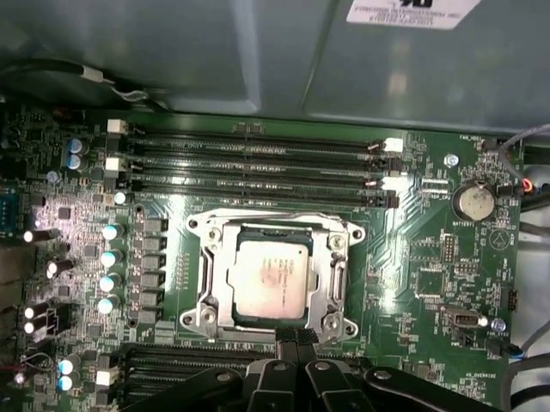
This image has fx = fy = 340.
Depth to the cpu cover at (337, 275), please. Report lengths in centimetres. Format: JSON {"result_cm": 19.1}
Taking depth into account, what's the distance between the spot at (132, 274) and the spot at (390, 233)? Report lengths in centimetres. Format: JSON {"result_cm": 15.1}
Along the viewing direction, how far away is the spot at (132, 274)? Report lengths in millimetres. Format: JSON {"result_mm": 195}
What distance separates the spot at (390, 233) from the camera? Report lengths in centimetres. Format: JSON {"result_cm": 19.7}
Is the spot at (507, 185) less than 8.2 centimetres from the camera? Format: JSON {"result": false}
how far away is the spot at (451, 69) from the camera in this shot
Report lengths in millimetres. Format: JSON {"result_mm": 119}
